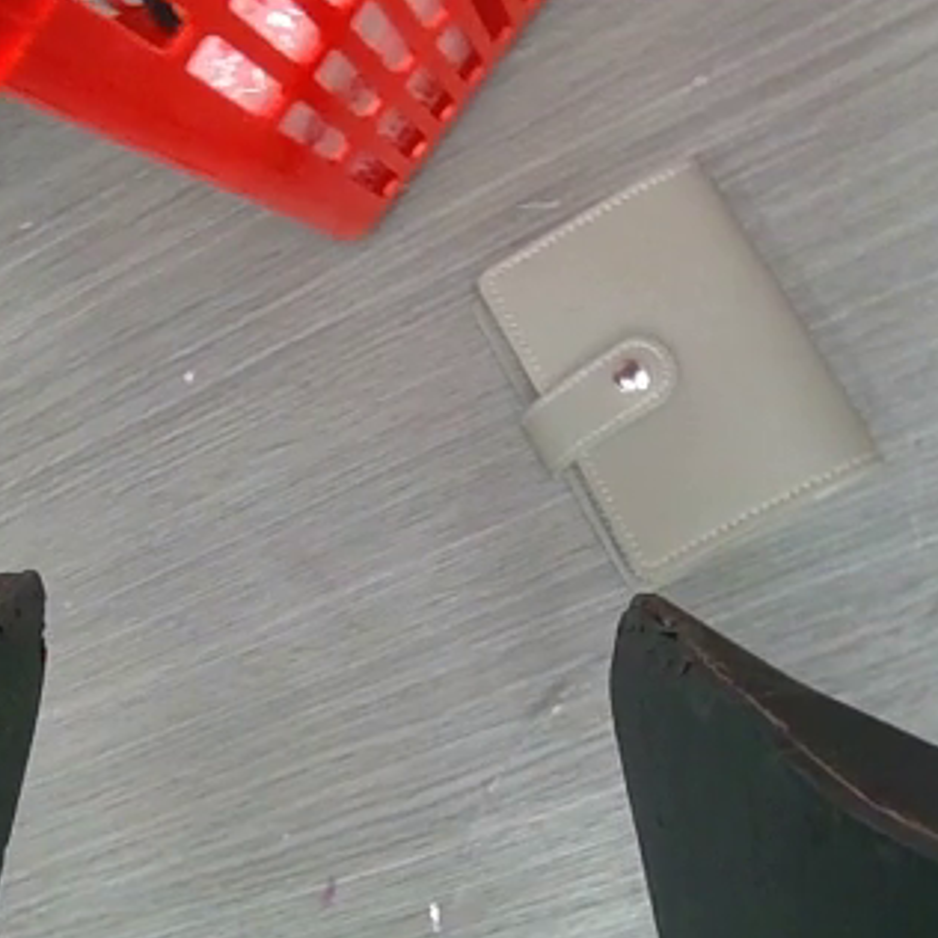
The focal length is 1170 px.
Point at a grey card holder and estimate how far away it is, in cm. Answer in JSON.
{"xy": [690, 411], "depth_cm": 32.1}
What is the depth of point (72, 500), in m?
0.410
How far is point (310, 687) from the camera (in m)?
0.376
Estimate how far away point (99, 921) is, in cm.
39.5
